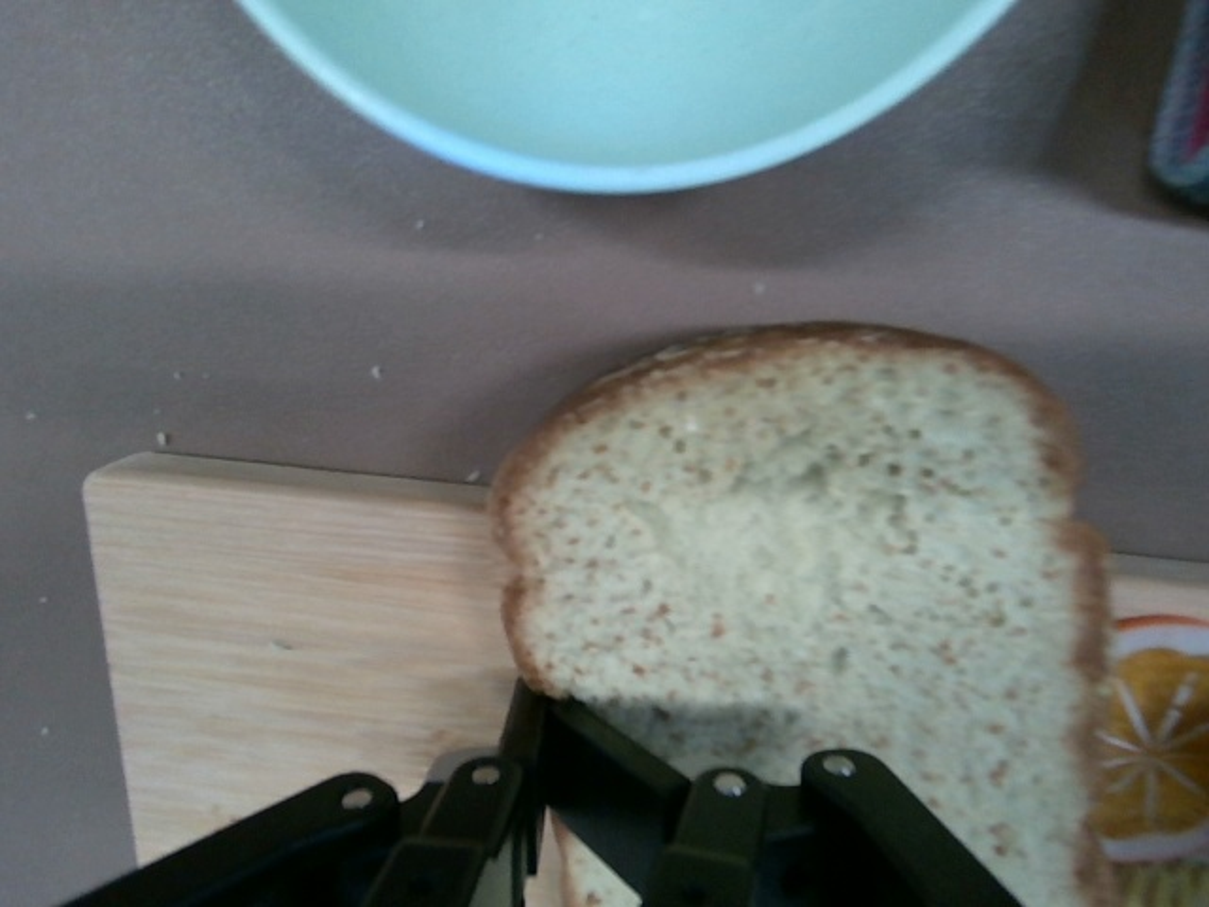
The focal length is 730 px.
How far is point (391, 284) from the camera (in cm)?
15.3
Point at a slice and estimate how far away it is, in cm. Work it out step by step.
Position in the image: (790, 543)
Endpoints: (506, 627), (1105, 610)
Size in pixels = √((1105 − 506)² + (627 − 610)²) = 599 px
Physical size ≈ 10.5 cm
Distance from the camera = focal length × physical size / size in pixels = 730 × 10.5 / 599 = 12.8 cm
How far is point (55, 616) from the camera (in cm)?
18.3
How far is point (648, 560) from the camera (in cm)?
12.8
